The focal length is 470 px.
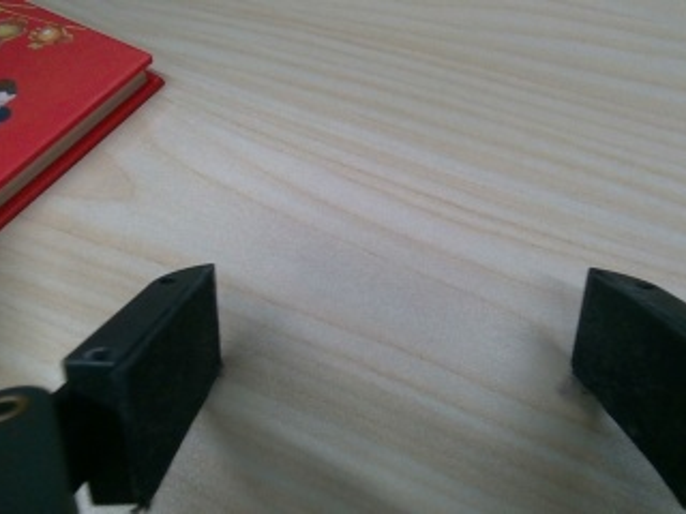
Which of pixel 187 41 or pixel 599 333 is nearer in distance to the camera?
pixel 599 333

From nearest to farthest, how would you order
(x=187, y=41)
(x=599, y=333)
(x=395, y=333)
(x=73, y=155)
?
1. (x=599, y=333)
2. (x=395, y=333)
3. (x=73, y=155)
4. (x=187, y=41)

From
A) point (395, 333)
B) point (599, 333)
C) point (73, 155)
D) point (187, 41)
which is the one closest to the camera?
point (599, 333)

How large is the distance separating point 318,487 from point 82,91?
12.0 cm

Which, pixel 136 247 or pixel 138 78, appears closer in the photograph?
pixel 136 247

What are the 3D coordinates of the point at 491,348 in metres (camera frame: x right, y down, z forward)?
(0.033, 0.020, 0.103)

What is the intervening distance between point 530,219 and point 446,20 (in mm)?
84

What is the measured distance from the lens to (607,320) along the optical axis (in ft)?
0.26

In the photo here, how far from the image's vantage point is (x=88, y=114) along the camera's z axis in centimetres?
12.7

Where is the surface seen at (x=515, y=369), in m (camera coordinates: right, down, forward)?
(0.037, 0.024, 0.100)

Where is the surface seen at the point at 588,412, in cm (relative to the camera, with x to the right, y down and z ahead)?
(5.1, 3.2, 9.5)

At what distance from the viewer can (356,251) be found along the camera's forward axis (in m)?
0.12

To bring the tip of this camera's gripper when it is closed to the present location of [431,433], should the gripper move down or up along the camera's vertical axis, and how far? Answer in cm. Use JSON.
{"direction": "down", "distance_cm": 2.7}

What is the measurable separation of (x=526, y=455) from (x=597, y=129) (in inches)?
3.78

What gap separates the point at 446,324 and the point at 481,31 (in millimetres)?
109

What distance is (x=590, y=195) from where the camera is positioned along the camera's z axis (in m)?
0.12

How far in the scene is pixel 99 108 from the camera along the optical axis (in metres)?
0.13

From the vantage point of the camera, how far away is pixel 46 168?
126 mm

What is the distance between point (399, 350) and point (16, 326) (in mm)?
88

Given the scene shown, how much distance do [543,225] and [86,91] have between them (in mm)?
129

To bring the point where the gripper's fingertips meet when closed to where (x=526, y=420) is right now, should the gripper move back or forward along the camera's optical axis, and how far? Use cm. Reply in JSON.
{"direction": "back", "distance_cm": 1.7}

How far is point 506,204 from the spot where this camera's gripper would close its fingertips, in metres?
0.04

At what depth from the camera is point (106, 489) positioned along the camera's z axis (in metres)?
0.06

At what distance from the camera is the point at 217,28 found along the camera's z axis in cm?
16.0

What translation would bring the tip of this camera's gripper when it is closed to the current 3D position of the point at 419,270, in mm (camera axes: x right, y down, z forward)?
(8, -5, 0)

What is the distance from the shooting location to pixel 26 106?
0.13 meters
